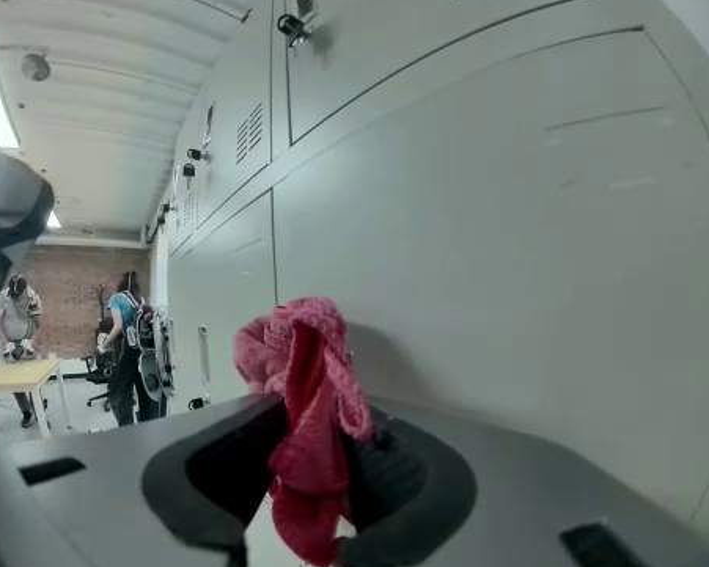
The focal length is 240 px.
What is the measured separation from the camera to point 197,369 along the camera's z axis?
36.3 centimetres

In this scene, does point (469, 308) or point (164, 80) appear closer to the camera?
point (469, 308)

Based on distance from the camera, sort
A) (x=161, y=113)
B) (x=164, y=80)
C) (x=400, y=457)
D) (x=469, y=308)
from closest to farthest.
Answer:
(x=400, y=457) < (x=469, y=308) < (x=164, y=80) < (x=161, y=113)

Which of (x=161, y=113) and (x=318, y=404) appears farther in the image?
(x=161, y=113)

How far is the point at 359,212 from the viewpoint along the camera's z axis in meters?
0.152

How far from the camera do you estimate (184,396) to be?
44.0 cm

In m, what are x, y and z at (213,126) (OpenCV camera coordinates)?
(-0.253, -0.298, 0.341)

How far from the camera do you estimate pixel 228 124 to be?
0.294m

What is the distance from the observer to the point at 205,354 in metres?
0.331

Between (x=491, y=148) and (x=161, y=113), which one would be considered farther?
(x=161, y=113)

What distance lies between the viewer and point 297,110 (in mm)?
190

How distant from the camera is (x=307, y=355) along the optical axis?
96mm

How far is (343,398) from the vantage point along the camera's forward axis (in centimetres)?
9.1

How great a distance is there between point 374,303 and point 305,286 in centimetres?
6.4

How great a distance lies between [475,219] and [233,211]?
0.270 metres

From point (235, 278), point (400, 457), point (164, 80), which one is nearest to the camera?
point (400, 457)

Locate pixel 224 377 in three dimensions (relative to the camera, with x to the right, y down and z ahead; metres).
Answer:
(-0.177, 0.134, 0.284)

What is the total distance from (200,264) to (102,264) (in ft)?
15.094

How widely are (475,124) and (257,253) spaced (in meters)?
0.212

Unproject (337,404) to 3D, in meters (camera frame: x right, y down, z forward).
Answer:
(-0.006, 0.051, 0.093)

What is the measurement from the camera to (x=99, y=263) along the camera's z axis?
2617mm

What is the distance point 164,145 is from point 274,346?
265.0 cm
